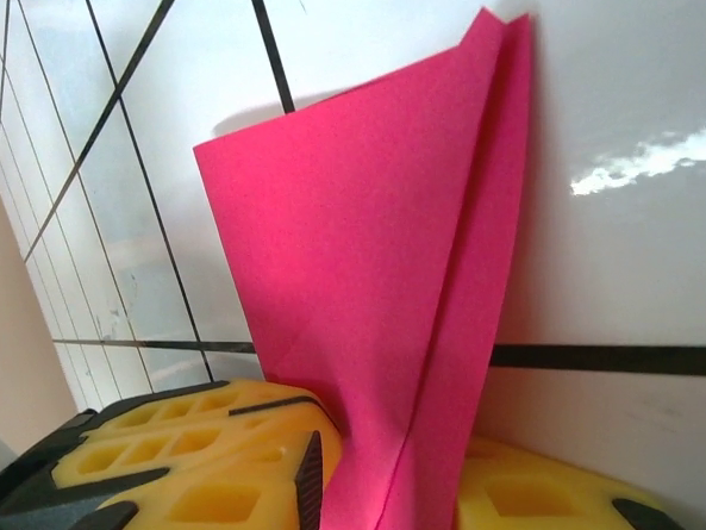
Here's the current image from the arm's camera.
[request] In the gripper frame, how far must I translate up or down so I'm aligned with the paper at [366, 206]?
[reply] 4.6 centimetres up.
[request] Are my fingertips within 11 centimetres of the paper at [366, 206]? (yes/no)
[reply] Yes.
